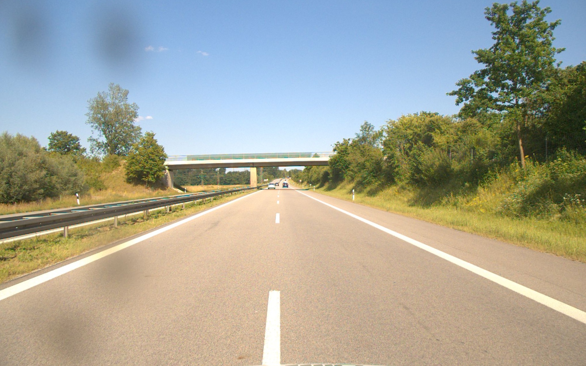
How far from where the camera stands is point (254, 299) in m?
6.54

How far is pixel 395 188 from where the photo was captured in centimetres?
4266

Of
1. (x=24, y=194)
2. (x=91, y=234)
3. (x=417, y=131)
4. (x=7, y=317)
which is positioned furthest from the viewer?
(x=24, y=194)

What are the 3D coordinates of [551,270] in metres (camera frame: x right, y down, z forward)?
(4.57, 1.47, 8.72)

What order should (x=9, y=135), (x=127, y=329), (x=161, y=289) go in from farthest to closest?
(x=9, y=135)
(x=161, y=289)
(x=127, y=329)

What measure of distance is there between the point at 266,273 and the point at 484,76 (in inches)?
884

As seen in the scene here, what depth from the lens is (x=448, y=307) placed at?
609cm

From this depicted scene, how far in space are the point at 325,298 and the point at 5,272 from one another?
5.13 metres

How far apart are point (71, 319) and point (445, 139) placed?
43.1m

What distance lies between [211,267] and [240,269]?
59 centimetres

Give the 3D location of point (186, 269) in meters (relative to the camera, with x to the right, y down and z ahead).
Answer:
(-1.87, 1.45, 8.68)

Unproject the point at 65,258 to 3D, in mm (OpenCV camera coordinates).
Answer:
(-4513, 1424, 9889)

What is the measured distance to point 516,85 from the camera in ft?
84.4

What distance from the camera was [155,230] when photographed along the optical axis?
50.7 feet

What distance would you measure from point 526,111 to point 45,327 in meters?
26.1

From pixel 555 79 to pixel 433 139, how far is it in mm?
20909

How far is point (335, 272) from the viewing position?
8507 mm

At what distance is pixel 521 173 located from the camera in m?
24.7

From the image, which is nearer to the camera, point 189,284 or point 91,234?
point 189,284

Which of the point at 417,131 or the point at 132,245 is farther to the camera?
the point at 417,131

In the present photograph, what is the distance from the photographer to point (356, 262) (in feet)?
31.3

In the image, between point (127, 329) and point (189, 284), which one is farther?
point (189, 284)

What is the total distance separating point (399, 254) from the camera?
1051cm
